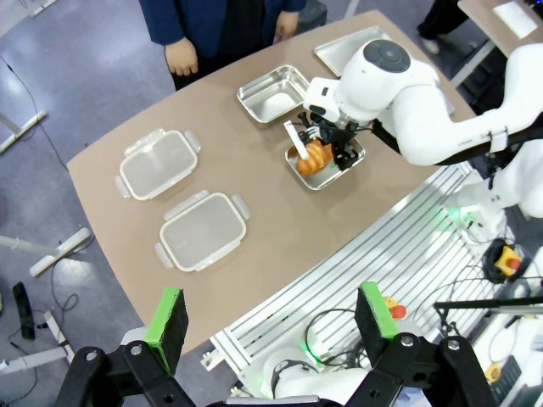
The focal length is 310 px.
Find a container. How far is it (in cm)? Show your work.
Pixel: (204, 228)
Edge pixels: (159, 256), (244, 204)
Size in pixels = sqrt((244 - 159)^2 + (256 - 204)^2) = 100 px
Real size: about 24.0 cm
Depth = focal length * real size / size in pixels = 310 * 24.0 / 100 = 74.4 cm
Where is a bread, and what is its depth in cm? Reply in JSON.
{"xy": [321, 156], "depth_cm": 66.1}
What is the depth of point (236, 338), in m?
0.785
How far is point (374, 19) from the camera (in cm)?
94.7
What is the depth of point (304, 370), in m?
0.587
